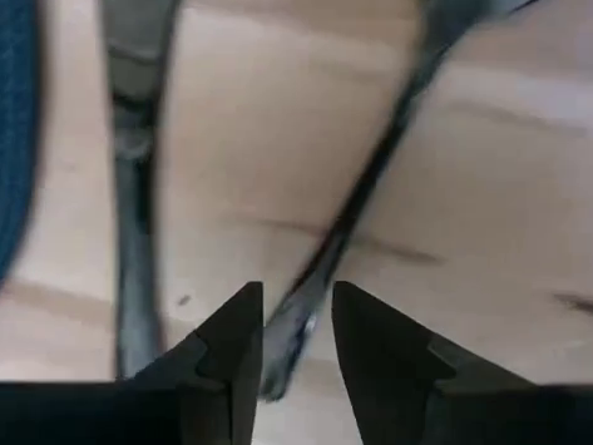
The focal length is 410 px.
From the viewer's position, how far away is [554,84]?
9.1 centimetres

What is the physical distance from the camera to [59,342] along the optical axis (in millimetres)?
133

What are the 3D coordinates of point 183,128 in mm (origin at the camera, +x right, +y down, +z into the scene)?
(-28, -24, 100)

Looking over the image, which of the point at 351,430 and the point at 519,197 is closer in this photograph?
the point at 519,197

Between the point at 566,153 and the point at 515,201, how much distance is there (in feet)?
0.05

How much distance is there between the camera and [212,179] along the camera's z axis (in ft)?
0.34

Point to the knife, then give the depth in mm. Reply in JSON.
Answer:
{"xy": [132, 186], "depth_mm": 107}

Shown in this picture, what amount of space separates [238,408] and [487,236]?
7.6 centimetres

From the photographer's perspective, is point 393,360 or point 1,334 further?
point 1,334

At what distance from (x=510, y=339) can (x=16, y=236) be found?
146 millimetres

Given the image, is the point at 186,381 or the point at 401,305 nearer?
the point at 186,381

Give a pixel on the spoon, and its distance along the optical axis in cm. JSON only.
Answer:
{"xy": [369, 173], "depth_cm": 10.2}

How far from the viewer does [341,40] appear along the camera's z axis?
0.09m

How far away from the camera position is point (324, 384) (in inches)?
5.13

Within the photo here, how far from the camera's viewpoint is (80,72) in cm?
9.6

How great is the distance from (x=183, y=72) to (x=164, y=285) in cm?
6.1

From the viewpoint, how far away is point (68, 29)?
0.302 feet

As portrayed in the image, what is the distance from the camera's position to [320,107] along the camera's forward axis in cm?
9.6

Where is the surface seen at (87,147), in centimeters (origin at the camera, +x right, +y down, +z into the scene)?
(-5.6, -2.0, 10.4)
